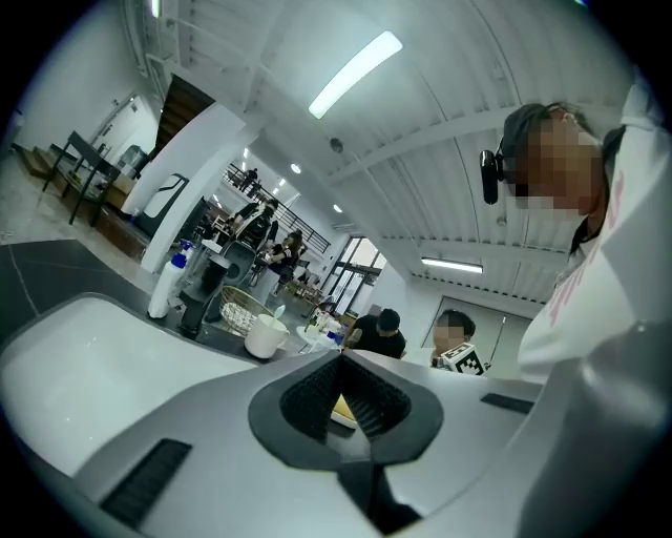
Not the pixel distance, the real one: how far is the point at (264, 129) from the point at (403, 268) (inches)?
172.8 inches.
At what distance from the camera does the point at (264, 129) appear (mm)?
1865 millimetres.
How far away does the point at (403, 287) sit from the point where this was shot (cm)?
448.1 centimetres.
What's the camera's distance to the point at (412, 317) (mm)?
3982 millimetres.
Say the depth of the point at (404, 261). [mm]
4058 millimetres.
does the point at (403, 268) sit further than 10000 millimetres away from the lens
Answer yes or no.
No.
